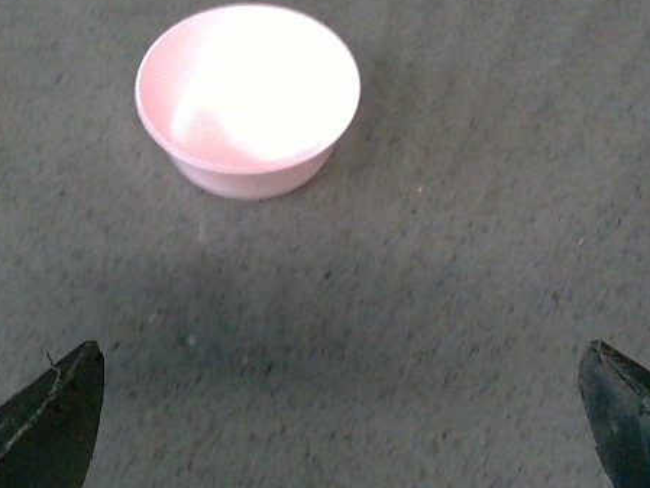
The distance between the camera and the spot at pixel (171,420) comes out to 25.8 cm.
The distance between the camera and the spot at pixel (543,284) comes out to 31.1 cm.
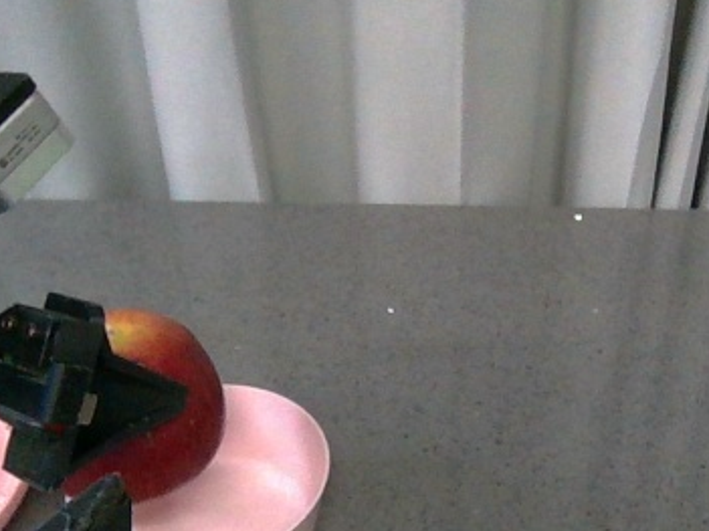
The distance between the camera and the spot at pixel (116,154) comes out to 77.8 cm.
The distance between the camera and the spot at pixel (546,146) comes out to 70.3 cm.
